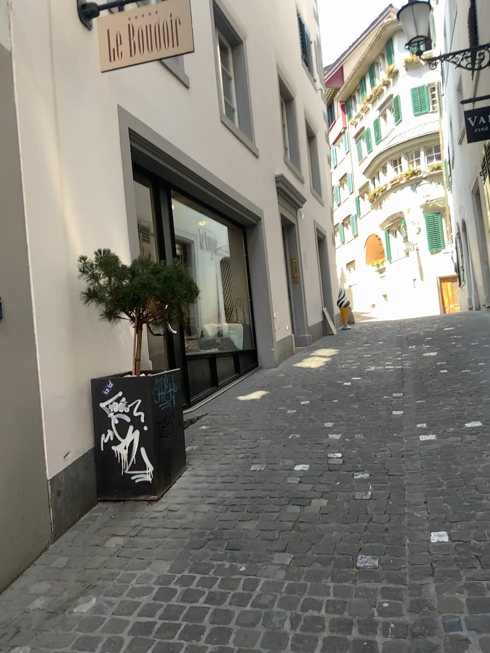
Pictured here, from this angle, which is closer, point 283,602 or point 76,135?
point 283,602

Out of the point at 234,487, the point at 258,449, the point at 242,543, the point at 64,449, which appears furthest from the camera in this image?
the point at 258,449

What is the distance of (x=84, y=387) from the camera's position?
341 centimetres

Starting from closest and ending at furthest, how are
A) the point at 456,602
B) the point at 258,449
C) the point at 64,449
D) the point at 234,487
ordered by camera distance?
the point at 456,602 < the point at 64,449 < the point at 234,487 < the point at 258,449

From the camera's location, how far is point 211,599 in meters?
2.20

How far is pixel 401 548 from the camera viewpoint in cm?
244

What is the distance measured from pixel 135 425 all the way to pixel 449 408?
8.45 feet

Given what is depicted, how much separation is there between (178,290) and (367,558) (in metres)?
1.93

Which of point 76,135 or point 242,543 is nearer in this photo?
point 242,543

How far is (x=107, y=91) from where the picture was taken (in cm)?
411

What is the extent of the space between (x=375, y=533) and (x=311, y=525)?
32 cm

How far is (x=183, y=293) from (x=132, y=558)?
1612 mm

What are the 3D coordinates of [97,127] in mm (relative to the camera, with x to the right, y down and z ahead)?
(-1071, -1417, 3924)

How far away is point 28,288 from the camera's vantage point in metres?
2.88

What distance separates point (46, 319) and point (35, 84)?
4.52 feet

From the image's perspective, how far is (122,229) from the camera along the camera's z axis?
4059 mm

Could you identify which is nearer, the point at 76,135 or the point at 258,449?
the point at 76,135

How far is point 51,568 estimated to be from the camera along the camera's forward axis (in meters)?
2.61

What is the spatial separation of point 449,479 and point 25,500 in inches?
89.6

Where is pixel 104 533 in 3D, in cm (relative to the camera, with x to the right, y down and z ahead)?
(-76, 112, 294)

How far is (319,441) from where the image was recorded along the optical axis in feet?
13.4

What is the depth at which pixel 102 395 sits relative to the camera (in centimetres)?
343

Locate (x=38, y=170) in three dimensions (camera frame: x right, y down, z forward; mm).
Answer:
(-1182, -875, 3107)
